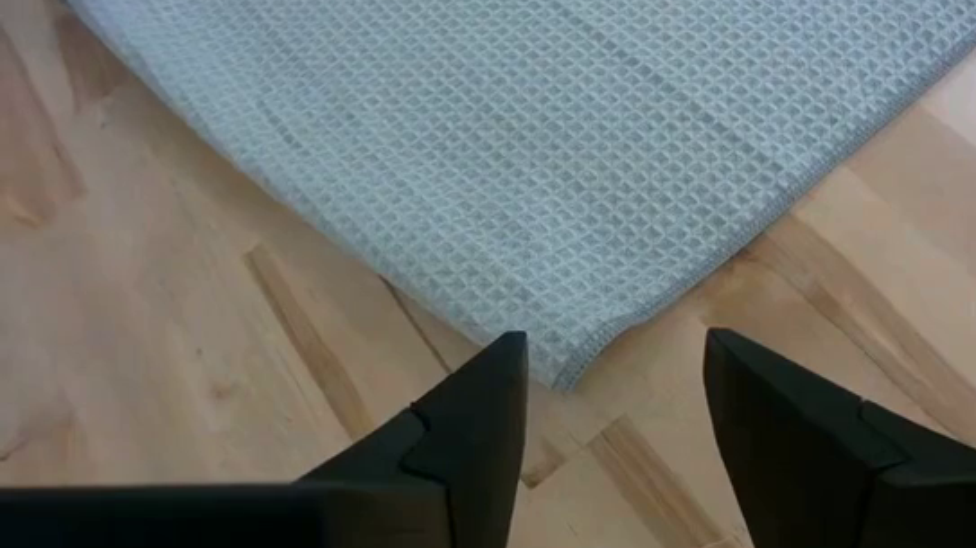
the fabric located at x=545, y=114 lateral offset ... 2 centimeters left
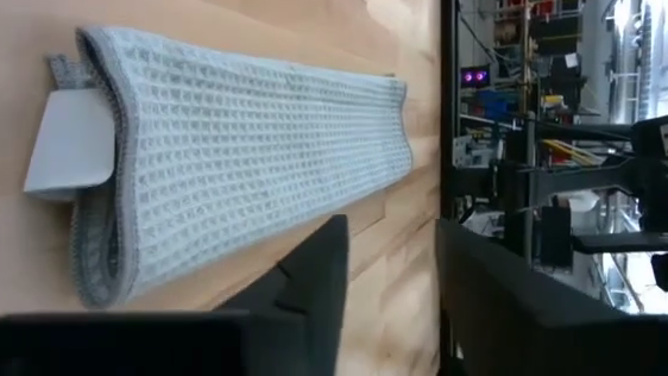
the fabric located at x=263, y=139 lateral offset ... 7 centimeters left
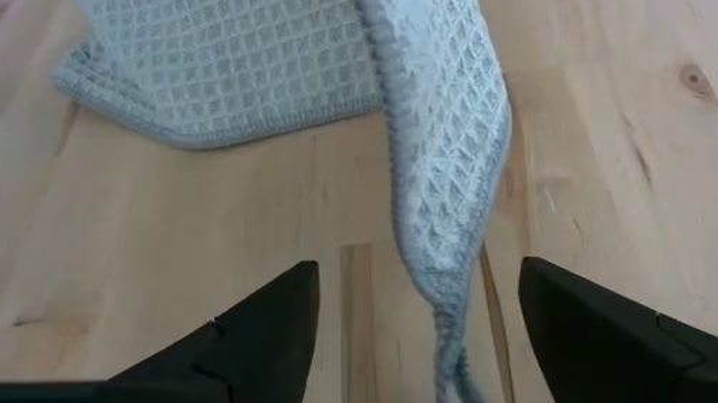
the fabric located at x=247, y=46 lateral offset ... 7 centimeters left
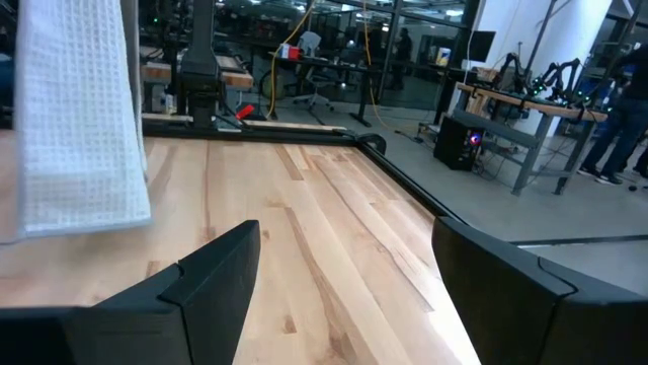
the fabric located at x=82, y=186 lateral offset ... 23 centimeters left
